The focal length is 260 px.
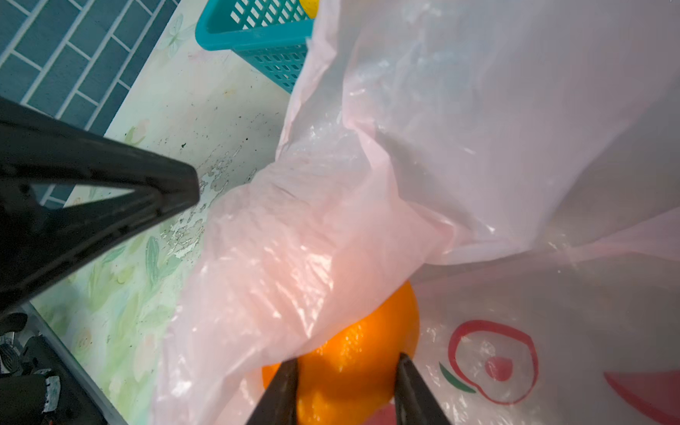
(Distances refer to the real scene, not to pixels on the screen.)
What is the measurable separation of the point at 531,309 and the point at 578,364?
34 mm

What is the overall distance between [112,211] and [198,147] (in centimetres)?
30.6

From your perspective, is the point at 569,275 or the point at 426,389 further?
the point at 569,275

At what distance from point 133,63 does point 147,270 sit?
1.600ft

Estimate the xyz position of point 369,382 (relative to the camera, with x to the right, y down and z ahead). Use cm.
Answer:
(1.0, 5.0, 8.0)

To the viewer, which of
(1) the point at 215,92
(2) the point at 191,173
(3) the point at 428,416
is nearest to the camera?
(3) the point at 428,416

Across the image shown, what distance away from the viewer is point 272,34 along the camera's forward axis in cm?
19.2

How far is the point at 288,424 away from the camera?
0.073 meters

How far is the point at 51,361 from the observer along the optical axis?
0.322 m

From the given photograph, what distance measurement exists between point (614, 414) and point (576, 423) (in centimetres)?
1.9

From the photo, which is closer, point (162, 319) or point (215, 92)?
point (162, 319)

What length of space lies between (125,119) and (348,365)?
0.604 metres

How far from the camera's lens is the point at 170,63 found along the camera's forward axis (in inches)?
19.25

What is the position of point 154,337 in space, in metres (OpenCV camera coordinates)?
(-0.203, 0.129, 0.283)

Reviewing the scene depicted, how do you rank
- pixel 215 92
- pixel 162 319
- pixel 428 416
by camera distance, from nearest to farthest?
1. pixel 428 416
2. pixel 162 319
3. pixel 215 92

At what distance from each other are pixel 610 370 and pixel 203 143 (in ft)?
1.457

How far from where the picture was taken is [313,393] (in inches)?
3.13

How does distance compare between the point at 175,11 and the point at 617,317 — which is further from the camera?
the point at 175,11

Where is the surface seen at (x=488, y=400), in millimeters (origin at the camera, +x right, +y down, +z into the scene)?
(93, 110, 158)

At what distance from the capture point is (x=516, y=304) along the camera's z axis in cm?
16.9

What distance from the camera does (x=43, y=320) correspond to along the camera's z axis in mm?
379

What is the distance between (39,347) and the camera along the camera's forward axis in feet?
1.123

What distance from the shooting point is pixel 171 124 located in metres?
0.416
